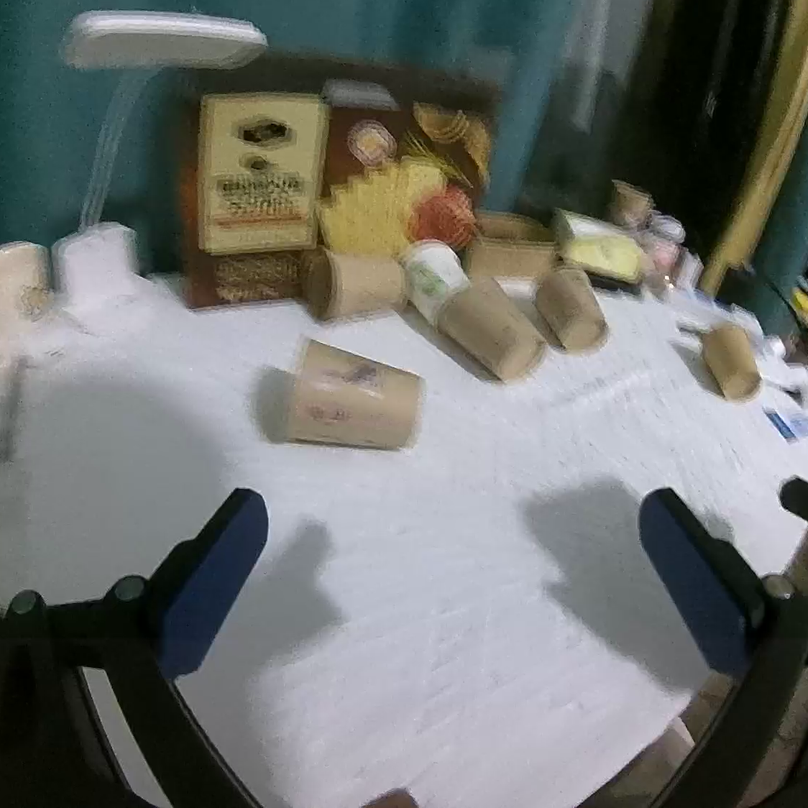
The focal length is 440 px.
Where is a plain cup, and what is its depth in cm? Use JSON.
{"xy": [346, 397], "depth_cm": 27.2}
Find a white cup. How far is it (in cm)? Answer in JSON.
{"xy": [434, 274], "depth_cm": 44.6}
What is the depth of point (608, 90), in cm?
115.2
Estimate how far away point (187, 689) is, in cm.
14.5
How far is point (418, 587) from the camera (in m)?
0.233
